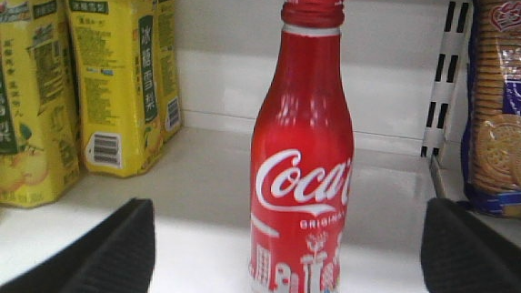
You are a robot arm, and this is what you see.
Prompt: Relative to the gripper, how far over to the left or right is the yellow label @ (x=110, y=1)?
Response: left by 133 mm

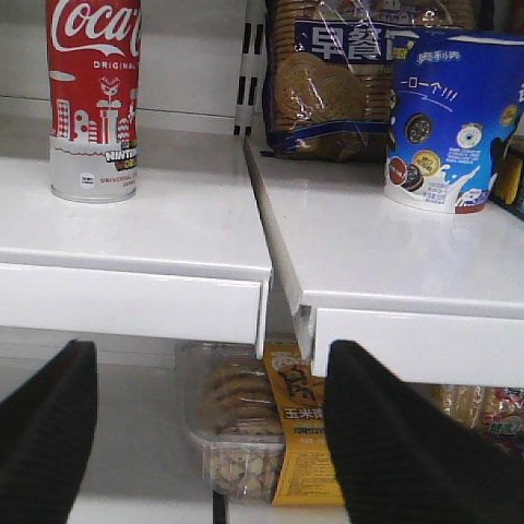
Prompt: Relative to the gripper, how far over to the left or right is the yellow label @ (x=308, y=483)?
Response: right by 85 mm

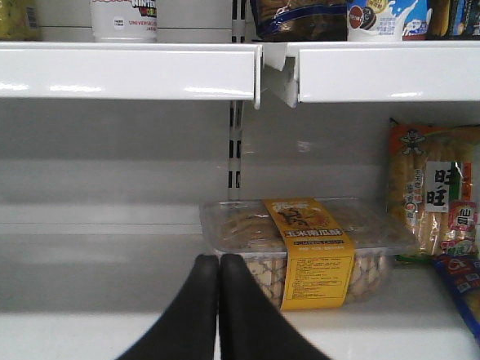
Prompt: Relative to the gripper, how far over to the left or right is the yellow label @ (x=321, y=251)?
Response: right by 111 mm

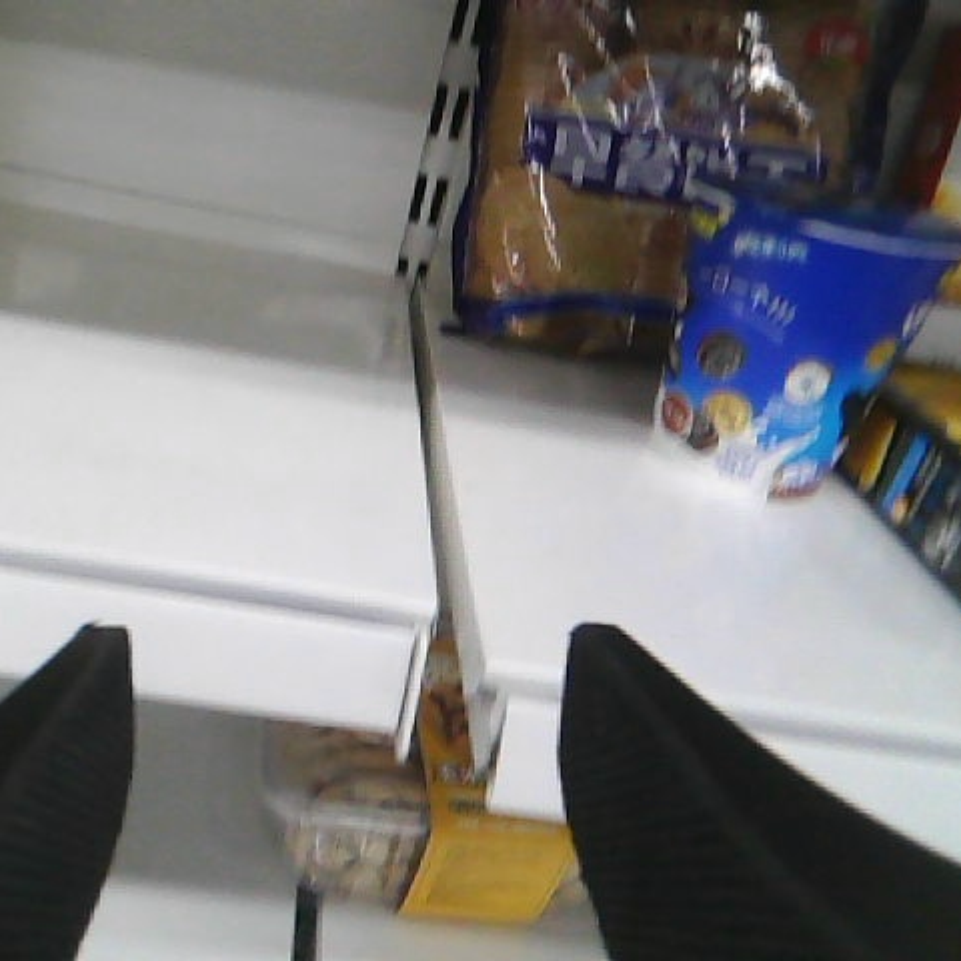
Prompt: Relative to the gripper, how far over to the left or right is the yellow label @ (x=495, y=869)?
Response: right by 74 mm

